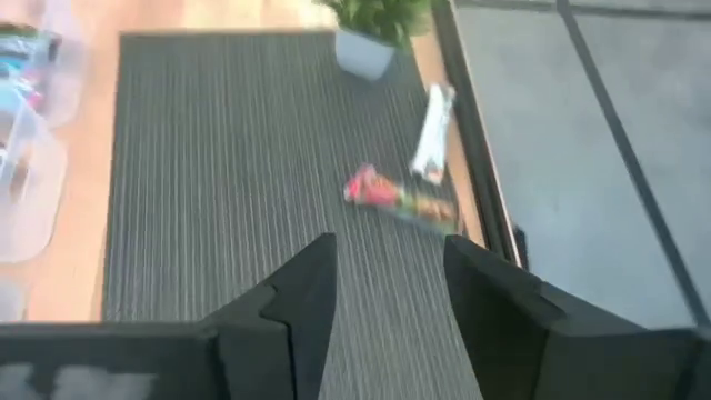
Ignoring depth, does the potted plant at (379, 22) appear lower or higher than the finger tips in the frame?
higher

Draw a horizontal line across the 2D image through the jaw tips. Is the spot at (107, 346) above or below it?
below

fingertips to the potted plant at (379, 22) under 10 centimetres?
no

